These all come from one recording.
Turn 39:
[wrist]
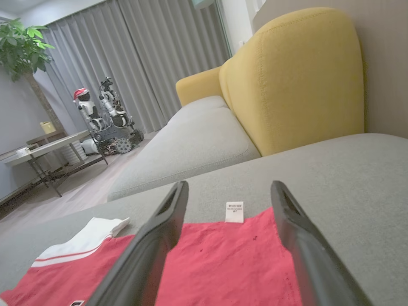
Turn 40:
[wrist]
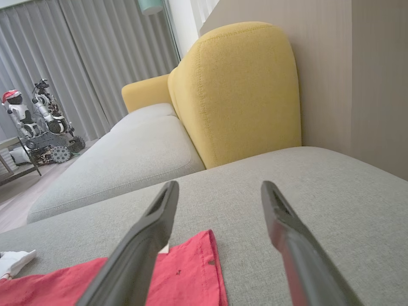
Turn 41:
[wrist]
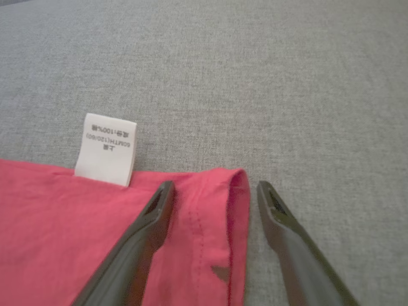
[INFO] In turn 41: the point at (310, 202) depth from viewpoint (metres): 0.11
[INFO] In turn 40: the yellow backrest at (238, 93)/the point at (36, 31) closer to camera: yellow backrest at (238, 93)
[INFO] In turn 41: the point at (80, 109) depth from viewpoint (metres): 0.14
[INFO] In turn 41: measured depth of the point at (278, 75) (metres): 0.15
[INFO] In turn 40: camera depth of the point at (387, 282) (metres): 0.17
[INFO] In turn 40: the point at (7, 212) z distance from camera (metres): 1.57
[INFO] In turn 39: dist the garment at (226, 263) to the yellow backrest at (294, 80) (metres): 0.50
